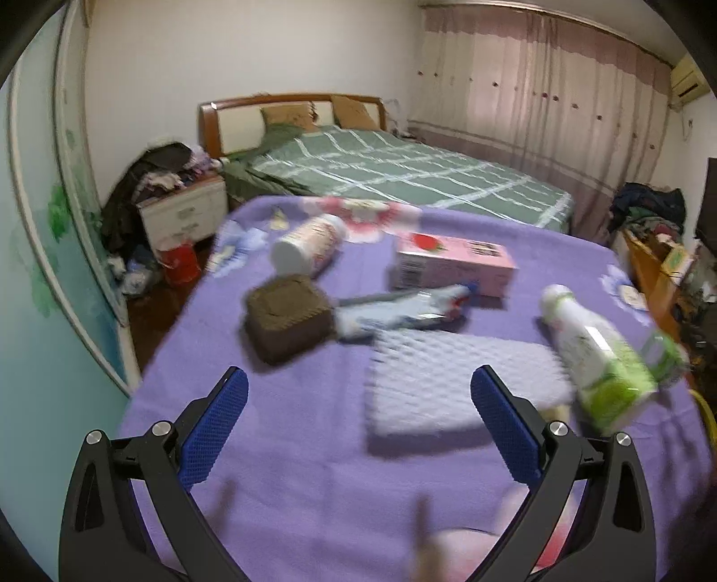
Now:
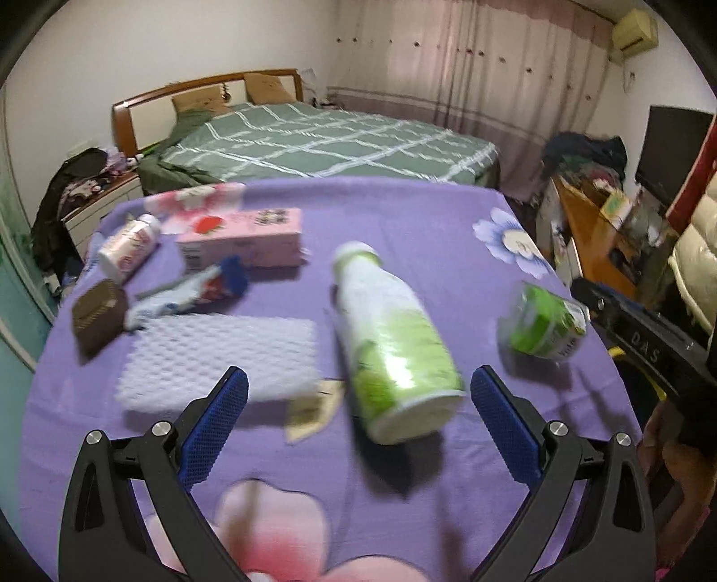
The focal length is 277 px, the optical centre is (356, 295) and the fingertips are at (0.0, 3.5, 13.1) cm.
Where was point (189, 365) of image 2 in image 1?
[465, 382]
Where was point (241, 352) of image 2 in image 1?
[510, 370]
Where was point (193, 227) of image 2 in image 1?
[410, 241]
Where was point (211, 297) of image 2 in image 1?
[454, 316]
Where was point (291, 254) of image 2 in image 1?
[498, 286]
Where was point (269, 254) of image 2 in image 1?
[485, 282]
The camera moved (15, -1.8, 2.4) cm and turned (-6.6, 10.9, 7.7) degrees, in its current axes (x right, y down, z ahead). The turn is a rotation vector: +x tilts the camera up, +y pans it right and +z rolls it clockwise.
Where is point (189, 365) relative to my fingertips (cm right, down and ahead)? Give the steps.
Match in image 1: (465, 382)
Lens distortion: too large to triangulate
Depth ~ 14.8 cm
Right of the camera ~ -10.6 cm
Down from the camera ~ 4.5 cm
From the fingertips = (right, down, depth) - fingertips = (-10.6, 4.5, 14.8) - (0.0, 3.5, 13.1) = (-10.6, 1.0, 1.7) cm
Would closing now pinch that exact spot? no
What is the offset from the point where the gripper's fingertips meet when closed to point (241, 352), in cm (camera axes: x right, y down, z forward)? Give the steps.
Match in image 1: (510, 370)
Lens distortion: too large to triangulate
Depth ~ 16.0 cm
Right of the camera ~ -7.2 cm
Down from the camera ~ 3.6 cm
From the fingertips = (right, down, depth) - fingertips = (-7.2, 3.6, 16.0) - (0.0, 3.5, 13.1) = (-7.2, 0.1, 2.9) cm
Would closing now pinch that exact spot? no
